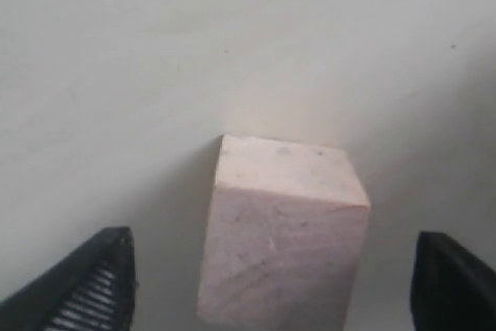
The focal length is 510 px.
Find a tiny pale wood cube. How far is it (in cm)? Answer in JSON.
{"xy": [288, 214], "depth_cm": 11.7}
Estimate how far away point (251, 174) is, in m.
0.123
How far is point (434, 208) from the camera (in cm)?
16.2
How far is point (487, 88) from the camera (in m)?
0.152
